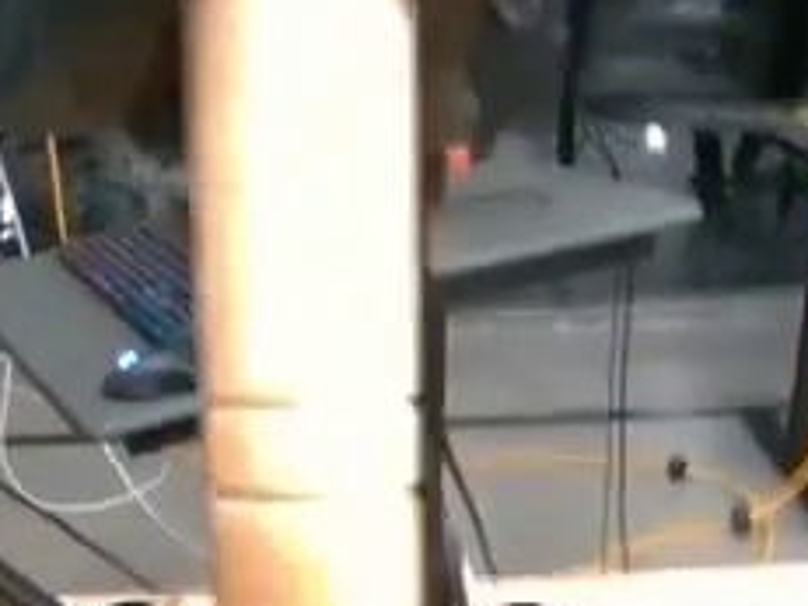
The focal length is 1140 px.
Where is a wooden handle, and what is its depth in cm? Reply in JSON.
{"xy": [306, 43], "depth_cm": 8.2}
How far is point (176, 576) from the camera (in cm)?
252.1
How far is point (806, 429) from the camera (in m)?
2.633
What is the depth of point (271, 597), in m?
0.090
